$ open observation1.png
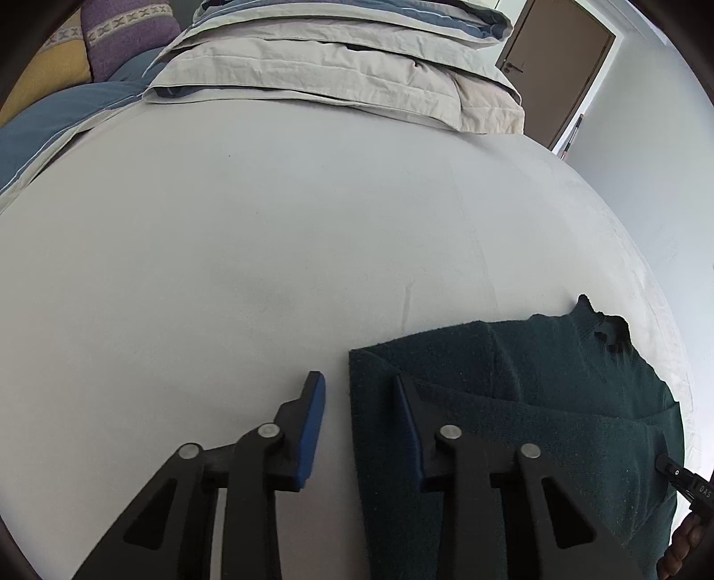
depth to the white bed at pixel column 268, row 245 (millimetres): 166
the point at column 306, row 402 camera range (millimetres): 95
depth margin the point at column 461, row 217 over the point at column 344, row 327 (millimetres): 94
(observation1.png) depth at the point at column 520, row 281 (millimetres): 210
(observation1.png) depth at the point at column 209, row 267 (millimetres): 147
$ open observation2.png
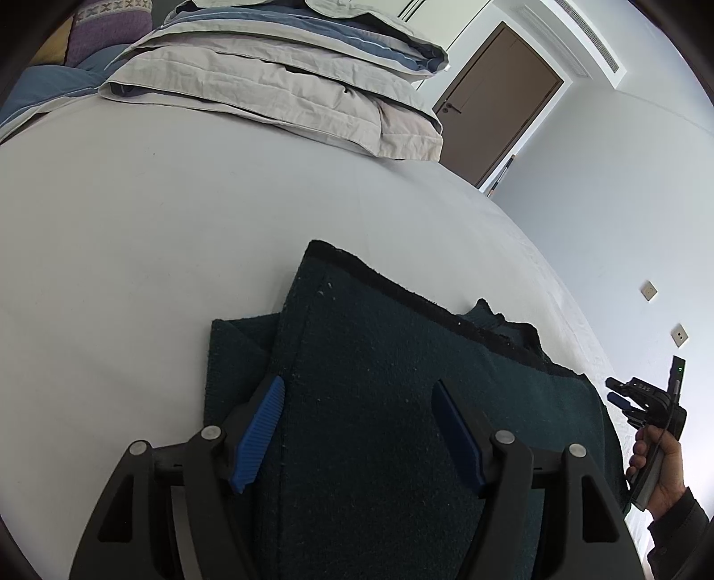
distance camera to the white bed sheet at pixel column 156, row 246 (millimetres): 138
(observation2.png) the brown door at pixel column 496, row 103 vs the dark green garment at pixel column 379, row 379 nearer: dark green garment
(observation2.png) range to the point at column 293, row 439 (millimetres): 104
